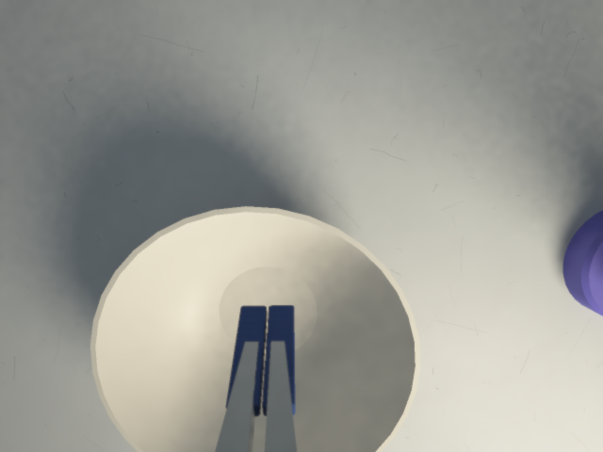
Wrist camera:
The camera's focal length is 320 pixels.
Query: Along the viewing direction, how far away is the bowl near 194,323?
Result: approx. 25.1 centimetres
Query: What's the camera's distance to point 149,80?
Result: approx. 22.4 centimetres
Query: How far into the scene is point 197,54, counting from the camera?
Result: approx. 22.0 centimetres
